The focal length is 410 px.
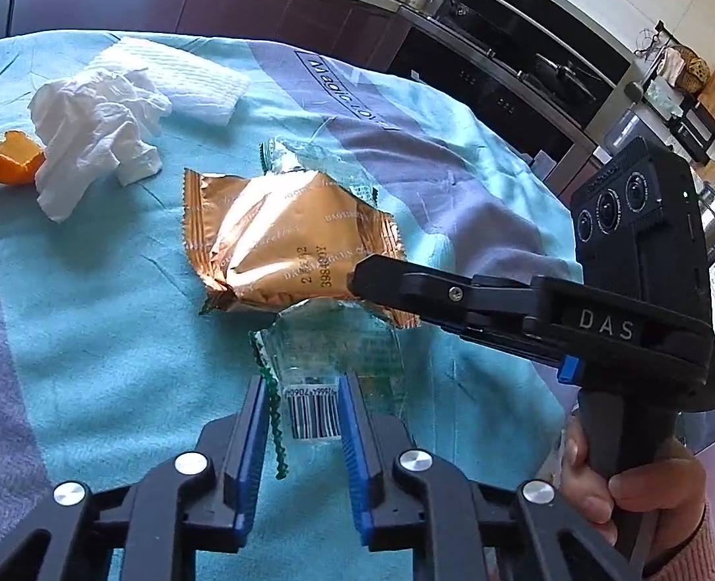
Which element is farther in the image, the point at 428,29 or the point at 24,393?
the point at 428,29

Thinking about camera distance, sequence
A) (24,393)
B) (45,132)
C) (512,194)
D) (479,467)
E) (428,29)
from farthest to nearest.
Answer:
(428,29) → (512,194) → (479,467) → (45,132) → (24,393)

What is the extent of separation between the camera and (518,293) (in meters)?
0.127

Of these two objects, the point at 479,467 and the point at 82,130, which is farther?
the point at 479,467

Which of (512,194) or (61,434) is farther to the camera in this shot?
(512,194)

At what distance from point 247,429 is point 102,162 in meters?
0.124

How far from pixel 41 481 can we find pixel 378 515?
0.097 meters

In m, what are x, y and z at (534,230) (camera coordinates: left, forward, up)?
(-0.177, 0.373, 0.057)

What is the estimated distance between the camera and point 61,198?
128 millimetres

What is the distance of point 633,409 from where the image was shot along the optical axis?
5.08 inches

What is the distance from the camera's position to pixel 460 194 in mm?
351

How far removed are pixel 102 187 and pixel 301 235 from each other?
0.103 m

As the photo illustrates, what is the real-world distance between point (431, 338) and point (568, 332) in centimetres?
10.0

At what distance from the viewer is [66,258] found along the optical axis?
0.132m

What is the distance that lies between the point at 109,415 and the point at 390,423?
88mm

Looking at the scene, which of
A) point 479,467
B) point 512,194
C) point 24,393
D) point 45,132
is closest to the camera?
point 24,393

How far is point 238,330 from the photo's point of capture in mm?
156

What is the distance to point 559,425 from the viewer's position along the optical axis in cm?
22.4

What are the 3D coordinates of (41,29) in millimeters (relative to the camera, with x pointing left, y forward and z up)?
(423, 344, 368)

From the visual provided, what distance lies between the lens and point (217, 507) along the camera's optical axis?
0.222ft

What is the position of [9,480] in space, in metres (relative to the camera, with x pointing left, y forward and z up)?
(0.099, 0.076, -0.058)

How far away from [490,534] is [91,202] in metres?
0.195

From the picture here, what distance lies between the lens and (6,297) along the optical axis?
0.352 ft
